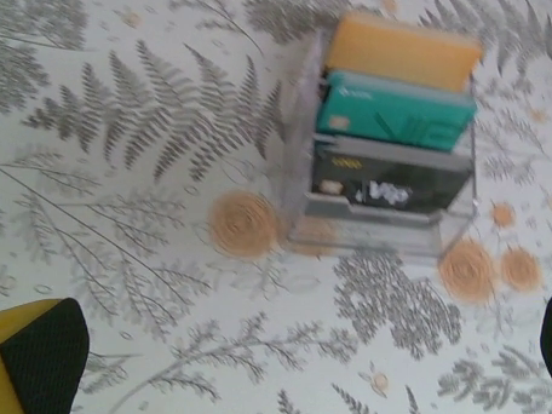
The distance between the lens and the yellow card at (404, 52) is 27.3 centimetres.
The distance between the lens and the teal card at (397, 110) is 27.1 centimetres.
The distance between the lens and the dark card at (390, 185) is 27.0 centimetres.
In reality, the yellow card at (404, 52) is 3.1 centimetres wide.
